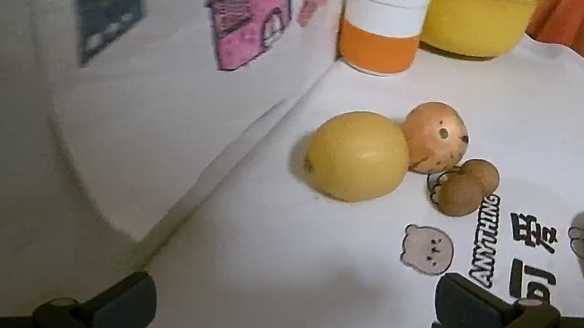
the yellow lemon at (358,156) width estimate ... 63 millimetres
